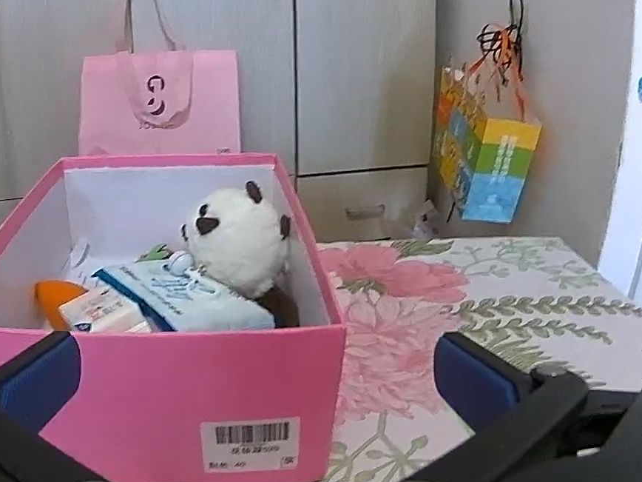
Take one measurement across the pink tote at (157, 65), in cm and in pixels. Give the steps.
True span ≈ 30.8 cm
Edge pixels: (83, 67), (237, 64)
Apparent span = √((237 − 83)² + (67 − 64)²) = 154 px
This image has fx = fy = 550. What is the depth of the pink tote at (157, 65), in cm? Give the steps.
Distance from the camera = focal length × true span ÷ apparent span = 550 × 30.8 ÷ 154 = 110.0 cm
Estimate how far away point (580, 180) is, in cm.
74.5
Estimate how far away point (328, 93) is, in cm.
121.5
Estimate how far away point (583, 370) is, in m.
0.353
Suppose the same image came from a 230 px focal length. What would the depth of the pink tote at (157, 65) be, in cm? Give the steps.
Distance from the camera = focal length × true span ÷ apparent span = 230 × 30.8 ÷ 154 = 46.0 cm
